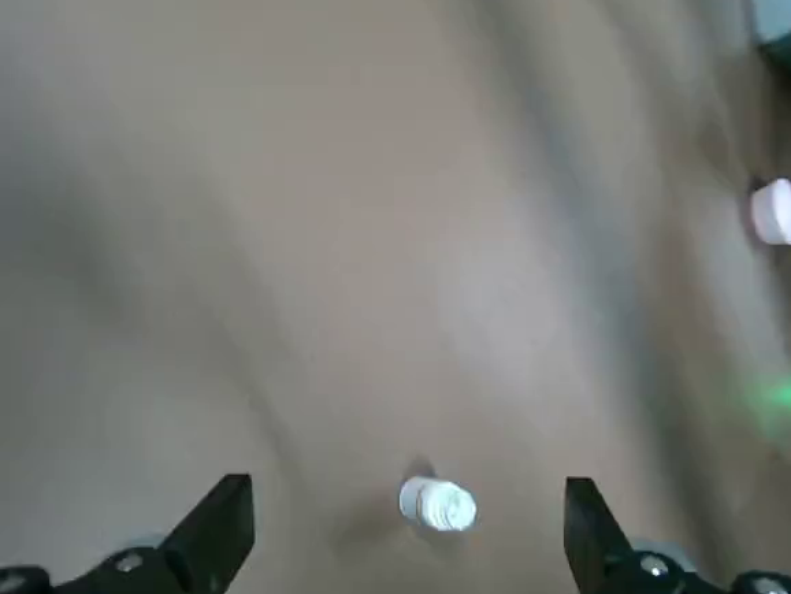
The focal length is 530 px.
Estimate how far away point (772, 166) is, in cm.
103.8
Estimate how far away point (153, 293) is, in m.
0.317
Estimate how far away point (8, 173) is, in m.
0.280
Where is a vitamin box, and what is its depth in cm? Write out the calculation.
Pixel: (438, 505)
Endpoints: (430, 527), (444, 480)
Size in the image = √((444 − 430)² + (527 − 480)²) = 49 px
Physical size ≈ 3.4 cm
Depth = focal length × physical size / size in the image = 530 × 3.4 / 49 = 36.8 cm
